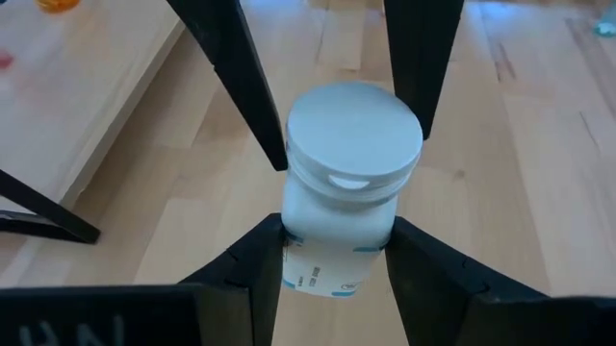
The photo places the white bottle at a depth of 0.08 meters.
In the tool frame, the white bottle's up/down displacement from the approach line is 0.02 meters up.
